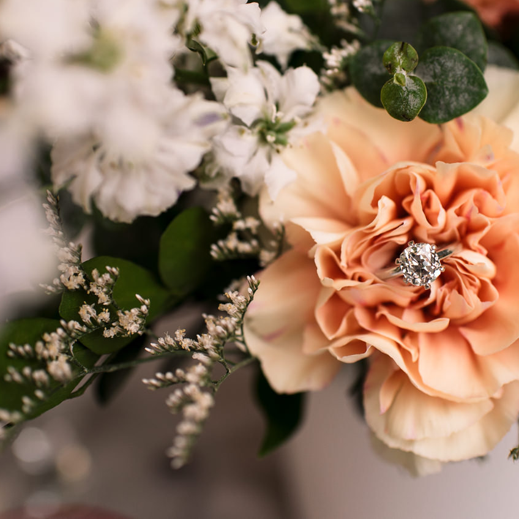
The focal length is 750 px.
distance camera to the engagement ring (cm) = 14
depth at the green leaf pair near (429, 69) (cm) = 14
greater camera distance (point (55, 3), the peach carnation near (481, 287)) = peach carnation near (481, 287)
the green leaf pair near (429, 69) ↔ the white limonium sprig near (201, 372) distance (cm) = 7
